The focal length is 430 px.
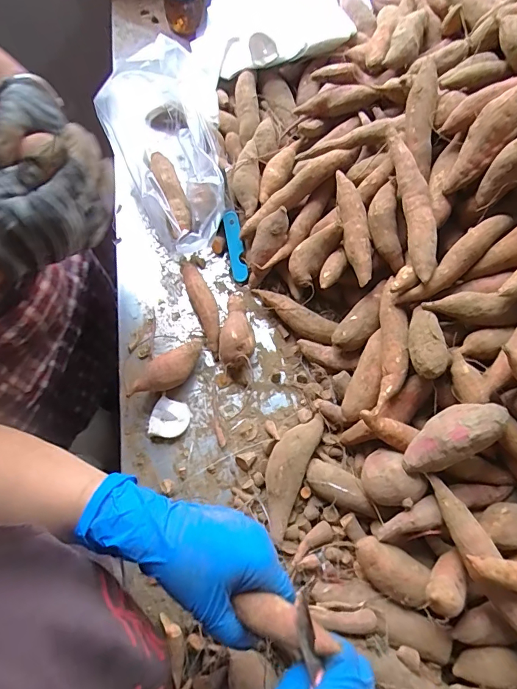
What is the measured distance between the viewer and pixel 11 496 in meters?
0.284

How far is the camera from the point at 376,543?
1.315ft

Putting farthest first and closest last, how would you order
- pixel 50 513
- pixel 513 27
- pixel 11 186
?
pixel 513 27, pixel 11 186, pixel 50 513

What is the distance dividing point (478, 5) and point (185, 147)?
41.5 cm

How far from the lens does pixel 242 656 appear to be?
0.391 meters

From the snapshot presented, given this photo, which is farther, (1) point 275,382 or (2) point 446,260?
(1) point 275,382

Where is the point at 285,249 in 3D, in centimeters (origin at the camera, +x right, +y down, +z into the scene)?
(3.3, -11.6, 52.7)

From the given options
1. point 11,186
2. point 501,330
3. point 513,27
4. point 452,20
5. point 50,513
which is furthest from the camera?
point 452,20

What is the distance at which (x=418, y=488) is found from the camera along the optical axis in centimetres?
40.1

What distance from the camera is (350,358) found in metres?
0.496

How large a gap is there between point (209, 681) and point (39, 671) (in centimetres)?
27.5

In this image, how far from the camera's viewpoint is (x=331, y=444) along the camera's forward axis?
47.8 cm

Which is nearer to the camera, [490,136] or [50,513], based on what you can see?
[50,513]

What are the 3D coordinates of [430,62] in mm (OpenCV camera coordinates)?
(191, -313, 477)

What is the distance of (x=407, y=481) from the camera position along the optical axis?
398 millimetres

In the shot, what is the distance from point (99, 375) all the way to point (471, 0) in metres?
0.836

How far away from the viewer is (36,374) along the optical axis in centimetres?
56.1

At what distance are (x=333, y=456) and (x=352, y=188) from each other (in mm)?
309

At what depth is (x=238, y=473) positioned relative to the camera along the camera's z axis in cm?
47.6

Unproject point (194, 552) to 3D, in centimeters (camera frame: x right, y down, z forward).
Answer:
(-4.2, 13.6, 28.1)

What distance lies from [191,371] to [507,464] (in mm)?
346

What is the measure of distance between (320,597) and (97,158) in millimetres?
459

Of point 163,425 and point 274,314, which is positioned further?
point 274,314
